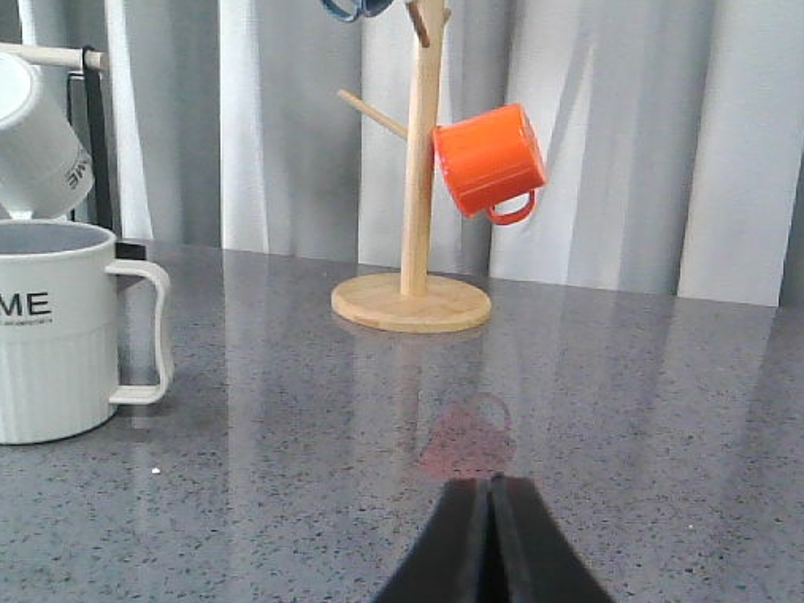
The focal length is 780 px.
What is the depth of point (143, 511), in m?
0.345
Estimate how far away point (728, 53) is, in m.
0.678
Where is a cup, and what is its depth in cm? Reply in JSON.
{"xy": [53, 327], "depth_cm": 37.2}
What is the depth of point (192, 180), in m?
0.791
